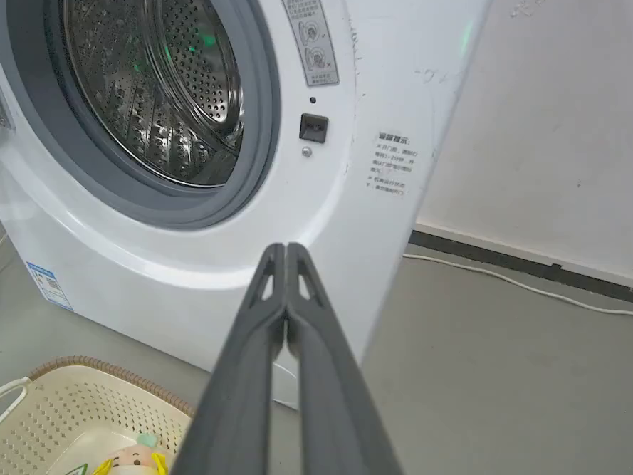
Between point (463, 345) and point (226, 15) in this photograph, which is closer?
point (226, 15)

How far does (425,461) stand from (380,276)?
15.49 inches

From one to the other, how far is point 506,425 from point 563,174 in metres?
0.498

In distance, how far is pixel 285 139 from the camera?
301 millimetres

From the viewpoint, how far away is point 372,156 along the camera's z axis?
0.872 ft

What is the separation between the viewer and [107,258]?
466 mm

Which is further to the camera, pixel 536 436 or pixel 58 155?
pixel 536 436

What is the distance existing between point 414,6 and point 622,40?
2.022ft

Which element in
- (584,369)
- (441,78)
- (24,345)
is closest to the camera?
(441,78)

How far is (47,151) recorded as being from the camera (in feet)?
1.336

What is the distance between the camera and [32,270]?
22.76 inches

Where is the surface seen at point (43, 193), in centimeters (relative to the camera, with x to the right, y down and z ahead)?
(-38.9, -6.3, 44.7)

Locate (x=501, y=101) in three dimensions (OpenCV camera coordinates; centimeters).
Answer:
(35.6, -26.4, 70.0)

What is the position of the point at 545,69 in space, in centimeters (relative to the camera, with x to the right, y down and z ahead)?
(40.8, -30.1, 64.8)

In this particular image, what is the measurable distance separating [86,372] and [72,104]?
366 mm

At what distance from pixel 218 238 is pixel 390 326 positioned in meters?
0.468

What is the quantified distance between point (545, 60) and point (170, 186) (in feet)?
2.228

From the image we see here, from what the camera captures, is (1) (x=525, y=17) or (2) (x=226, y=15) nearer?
(2) (x=226, y=15)

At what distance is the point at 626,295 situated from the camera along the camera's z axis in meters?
0.838

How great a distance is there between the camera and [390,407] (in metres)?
0.608

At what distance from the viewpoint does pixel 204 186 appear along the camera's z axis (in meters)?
0.470

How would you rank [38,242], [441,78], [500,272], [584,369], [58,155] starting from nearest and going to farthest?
1. [441,78]
2. [58,155]
3. [38,242]
4. [584,369]
5. [500,272]

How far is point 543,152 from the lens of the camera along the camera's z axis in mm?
730
